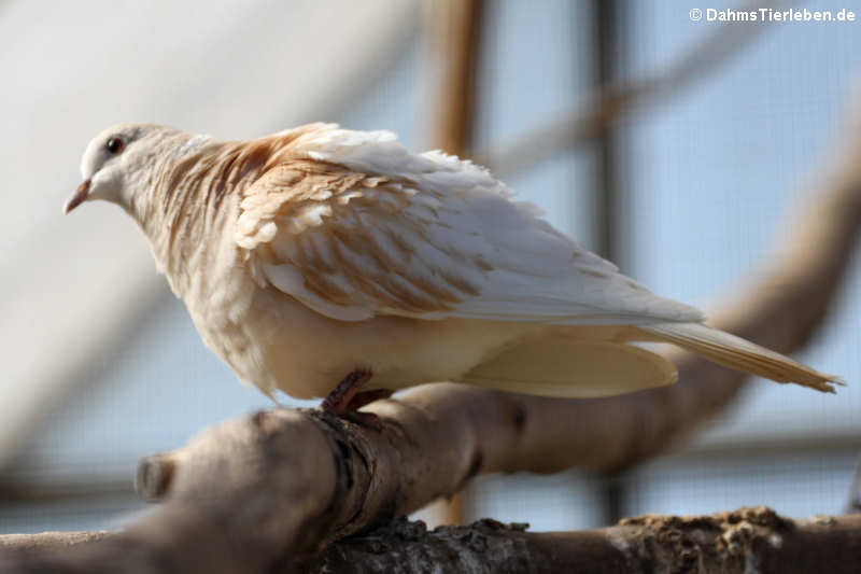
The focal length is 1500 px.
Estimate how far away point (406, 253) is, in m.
0.487
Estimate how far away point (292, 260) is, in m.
0.476
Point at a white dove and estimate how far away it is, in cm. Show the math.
Position in the image: (387, 269)
Edge pixels: (81, 189), (829, 388)
Span in the image = √((829 - 81)² + (388 - 189)²) = 774 px
True span ≈ 25.5 cm
Depth = focal length × true span / span in the image = 1500 × 25.5 / 774 = 49.4 cm
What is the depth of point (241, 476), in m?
0.340
